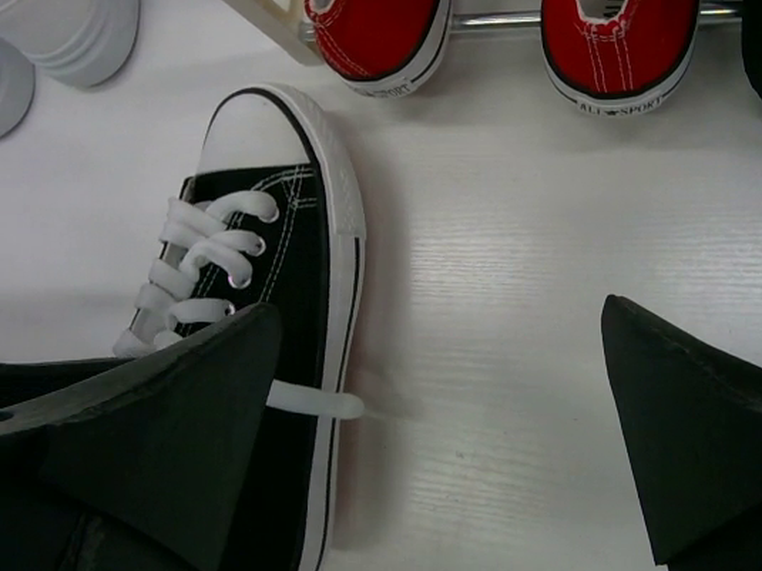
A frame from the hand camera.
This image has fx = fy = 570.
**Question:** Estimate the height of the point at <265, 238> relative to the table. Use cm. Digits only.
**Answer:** 5.5

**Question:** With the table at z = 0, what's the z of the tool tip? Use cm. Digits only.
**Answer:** 13.9

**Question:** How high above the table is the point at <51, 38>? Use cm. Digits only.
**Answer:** 4.4

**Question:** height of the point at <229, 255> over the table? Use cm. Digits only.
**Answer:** 6.5

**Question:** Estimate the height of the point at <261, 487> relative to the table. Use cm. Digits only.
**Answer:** 5.7

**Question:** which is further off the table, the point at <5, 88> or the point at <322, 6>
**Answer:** point at <322, 6>

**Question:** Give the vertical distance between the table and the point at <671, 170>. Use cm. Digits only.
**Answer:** 0.0

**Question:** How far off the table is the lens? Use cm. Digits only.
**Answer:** 28.2

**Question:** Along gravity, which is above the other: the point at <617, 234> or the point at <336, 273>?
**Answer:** point at <336, 273>

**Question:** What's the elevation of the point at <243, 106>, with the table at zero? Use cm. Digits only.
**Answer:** 5.2

